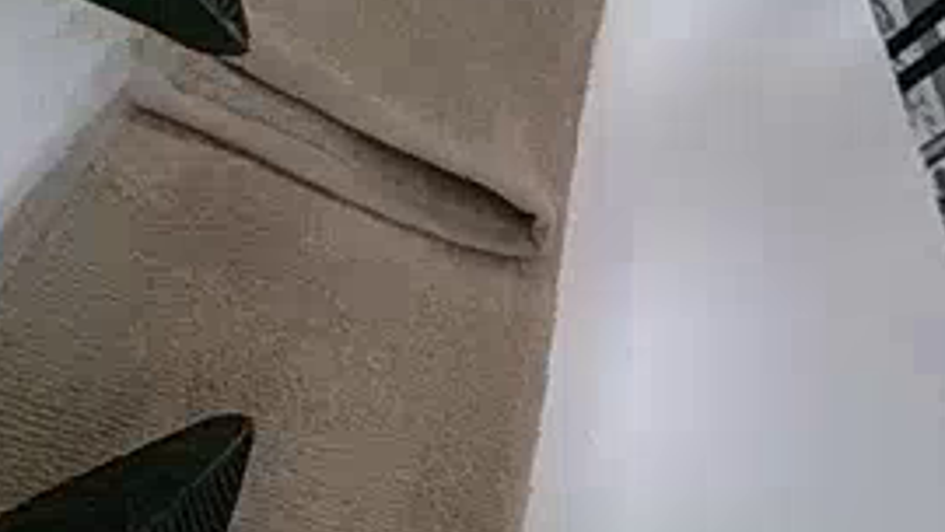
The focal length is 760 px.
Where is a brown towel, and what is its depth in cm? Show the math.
Position in the image: (274, 260)
Endpoints: (43, 189), (555, 269)
Size in pixels = √((555 - 43)² + (269 - 189)²) = 518 px
Physical size ≈ 16.8 cm
Distance from the camera = focal length · physical size / size in pixels = 760 · 16.8 / 518 = 24.6 cm
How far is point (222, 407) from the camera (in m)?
0.20
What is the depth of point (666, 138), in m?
0.42
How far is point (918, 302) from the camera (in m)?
0.49
